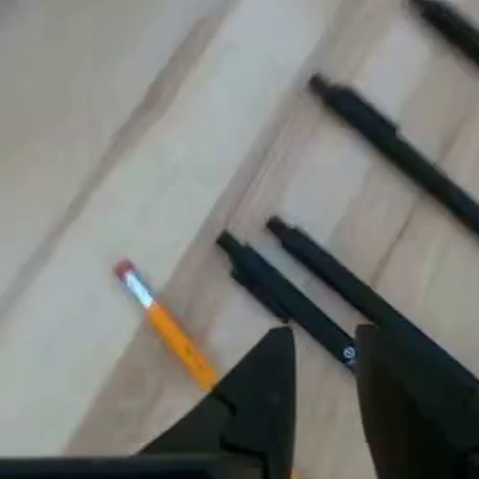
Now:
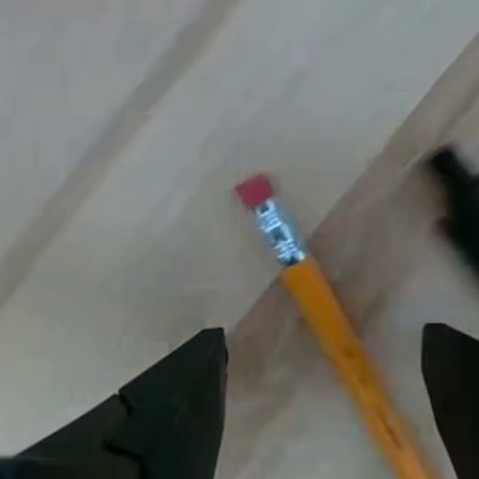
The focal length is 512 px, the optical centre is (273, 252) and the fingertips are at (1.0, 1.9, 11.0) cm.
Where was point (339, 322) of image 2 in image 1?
[184, 336]
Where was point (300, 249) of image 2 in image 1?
[154, 300]
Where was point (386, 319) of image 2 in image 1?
[214, 334]
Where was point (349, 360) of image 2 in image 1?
[193, 358]
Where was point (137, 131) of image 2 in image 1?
[55, 248]
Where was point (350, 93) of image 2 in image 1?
[170, 213]
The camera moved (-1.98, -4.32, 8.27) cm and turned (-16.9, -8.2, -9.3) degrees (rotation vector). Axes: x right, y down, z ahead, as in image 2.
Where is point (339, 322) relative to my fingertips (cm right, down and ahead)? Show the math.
In image 1: (184, 336)
Lens distortion: small
Without the rotation = (184, 336) rotated by (16.9, 8.2, 9.3) degrees = (258, 175)
Shift in y = 175 − 322 = -147 px
Pixels from centre = 175 − 252 = -77 px
Depth = (focal length × move down − pixels from centre × move ahead) / shift = (512 × (-4.32) − (-77) × 8.27) / (-147) = (-2211.84 − (-636.79)) / (-147) = -1575.05 / (-147) = 10.7 cm
Right of the camera = (x − centre x) × depth / focal length = (339 − 273) × 10.7 / 512 = 1.4 cm
Down from the camera = (y − centre y) × depth / focal length = (322 − 252) × 10.7 / 512 = 1.5 cm
From the fingertips = (right, down, depth) − fingertips = (1.4, 1.5, 10.7) − (1.0, 1.9, 11.0) = (0.4, -0.4, -0.3) cm
Between the fingers? yes
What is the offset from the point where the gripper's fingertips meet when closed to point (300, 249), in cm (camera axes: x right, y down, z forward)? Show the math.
In image 1: (154, 300)
Lens distortion: small
Without the rotation = (154, 300) rotated by (16.9, 8.2, 9.3) degrees = (234, 134)
Shift in y = 134 − 249 = -115 px
Pixels from centre = 134 − 252 = -118 px
Depth = (focal length × move down − pixels from centre × move ahead) / shift = (512 × (-4.32) − (-118) × 8.27) / (-115) = (-2211.84 − (-975.86)) / (-115) = -1235.98 / (-115) = 10.7 cm
Right of the camera = (x − centre x) × depth / focal length = (300 − 273) × 10.7 / 512 = 0.6 cm
Down from the camera = (y − centre y) × depth / focal length = (249 − 252) × 10.7 / 512 = -0.1 cm
From the fingertips = (right, down, depth) − fingertips = (0.6, -0.1, 10.7) − (1.0, 1.9, 11.0) = (-0.4, -2.0, -0.3) cm
Between the fingers? no
